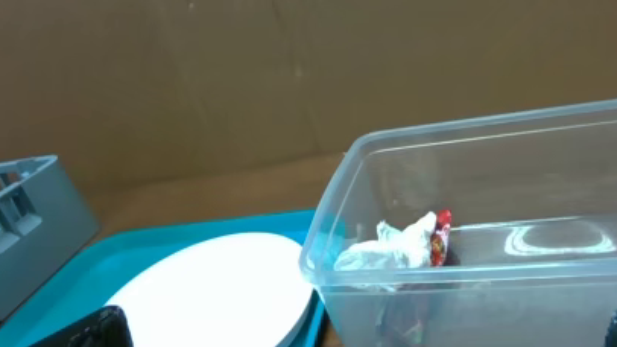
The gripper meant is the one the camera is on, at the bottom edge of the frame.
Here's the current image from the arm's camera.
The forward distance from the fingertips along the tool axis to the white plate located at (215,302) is 25.3 centimeters.
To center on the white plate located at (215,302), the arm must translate left.
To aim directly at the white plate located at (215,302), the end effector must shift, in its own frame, down.
